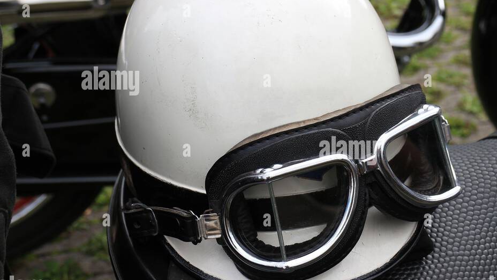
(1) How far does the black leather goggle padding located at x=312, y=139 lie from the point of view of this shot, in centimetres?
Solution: 65.9 centimetres
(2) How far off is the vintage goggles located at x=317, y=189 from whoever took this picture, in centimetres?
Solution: 68.9 centimetres
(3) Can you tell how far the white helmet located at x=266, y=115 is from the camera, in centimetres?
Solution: 67.5 centimetres
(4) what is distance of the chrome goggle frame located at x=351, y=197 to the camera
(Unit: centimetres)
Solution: 68.0 centimetres
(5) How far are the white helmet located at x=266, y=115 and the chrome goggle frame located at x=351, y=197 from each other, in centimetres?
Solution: 8.1 centimetres
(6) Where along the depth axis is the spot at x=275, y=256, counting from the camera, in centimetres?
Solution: 68.3 centimetres
